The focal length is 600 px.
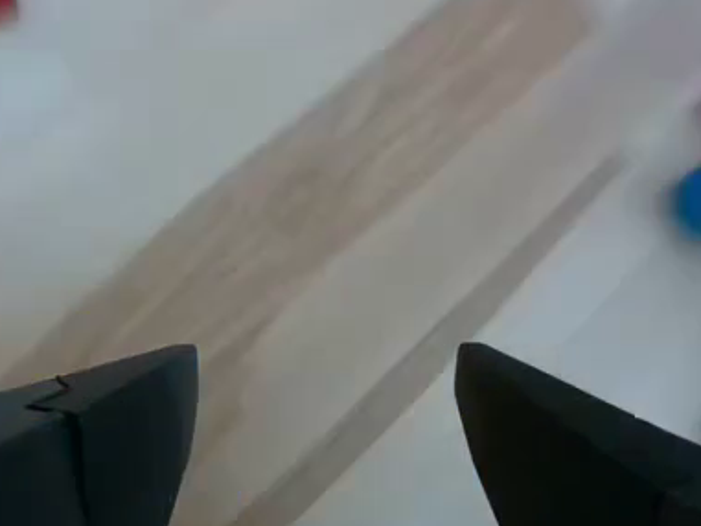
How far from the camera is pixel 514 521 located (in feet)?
0.294

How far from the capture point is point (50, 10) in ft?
0.555

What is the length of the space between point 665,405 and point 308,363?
0.566 feet

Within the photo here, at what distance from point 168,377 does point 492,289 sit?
0.174 m

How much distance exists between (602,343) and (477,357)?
186mm

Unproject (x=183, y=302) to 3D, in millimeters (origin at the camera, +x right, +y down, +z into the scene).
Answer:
(-55, 13, 189)

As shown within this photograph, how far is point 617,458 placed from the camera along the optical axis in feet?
0.224

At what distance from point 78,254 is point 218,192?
0.160ft

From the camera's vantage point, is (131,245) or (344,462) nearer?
(131,245)

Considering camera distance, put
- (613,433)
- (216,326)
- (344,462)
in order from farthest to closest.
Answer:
1. (344,462)
2. (216,326)
3. (613,433)

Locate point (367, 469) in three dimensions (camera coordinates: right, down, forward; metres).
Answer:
(0.005, 0.076, 0.220)

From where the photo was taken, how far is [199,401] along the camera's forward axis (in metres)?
0.192

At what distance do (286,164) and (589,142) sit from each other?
5.23 inches

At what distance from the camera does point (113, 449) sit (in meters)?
0.066

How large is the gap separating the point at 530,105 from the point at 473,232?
5.6 cm

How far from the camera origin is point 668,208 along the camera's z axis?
0.914 ft

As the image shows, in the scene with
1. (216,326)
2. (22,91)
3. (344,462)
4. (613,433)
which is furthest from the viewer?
(344,462)

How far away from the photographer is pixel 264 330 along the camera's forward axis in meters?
0.201

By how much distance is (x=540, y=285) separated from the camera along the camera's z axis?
0.822 feet

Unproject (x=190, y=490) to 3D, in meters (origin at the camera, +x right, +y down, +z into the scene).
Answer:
(-0.053, 0.076, 0.192)

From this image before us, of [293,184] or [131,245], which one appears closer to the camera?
[131,245]

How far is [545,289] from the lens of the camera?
25.2 cm
